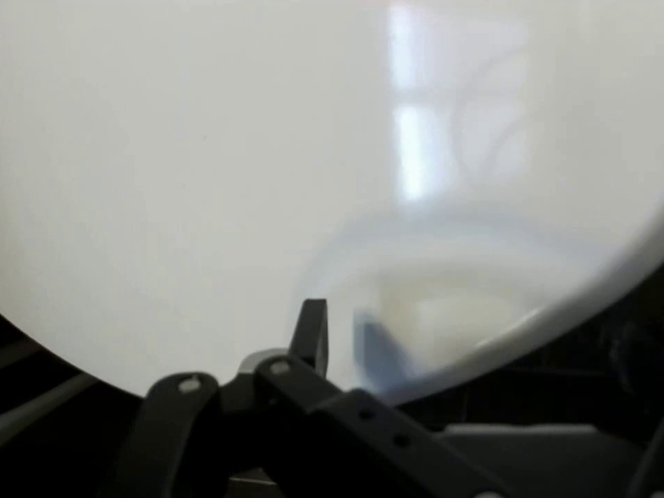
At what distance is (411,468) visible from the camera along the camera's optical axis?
0.075 metres

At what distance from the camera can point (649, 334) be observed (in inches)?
5.01

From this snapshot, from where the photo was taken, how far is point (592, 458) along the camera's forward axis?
0.278 feet

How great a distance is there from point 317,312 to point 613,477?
86mm

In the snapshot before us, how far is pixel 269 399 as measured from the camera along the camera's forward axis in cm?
11.0

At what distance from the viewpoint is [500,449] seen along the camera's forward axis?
0.290 feet

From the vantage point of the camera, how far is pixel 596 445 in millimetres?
88

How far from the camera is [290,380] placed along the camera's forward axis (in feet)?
0.365

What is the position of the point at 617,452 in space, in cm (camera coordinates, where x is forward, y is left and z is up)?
(8.6, -5.0, -3.6)

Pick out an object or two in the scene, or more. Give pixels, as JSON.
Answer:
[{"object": "lid", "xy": [201, 172]}]

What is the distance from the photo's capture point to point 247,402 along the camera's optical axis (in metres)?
0.114

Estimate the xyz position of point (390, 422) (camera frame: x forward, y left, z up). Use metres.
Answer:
(0.088, -0.010, -0.030)
